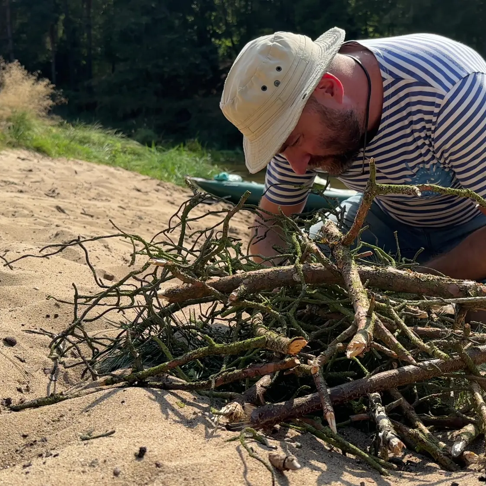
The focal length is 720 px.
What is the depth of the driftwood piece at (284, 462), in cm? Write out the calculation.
Endpoints: (268, 459), (300, 465)
True size ≈ 6.3 cm
Size in pixels = √((300 − 268)² + (465 − 459)²) = 33 px
Depth = focal length × true size / size in pixels = 720 × 6.3 / 33 = 137.5 cm
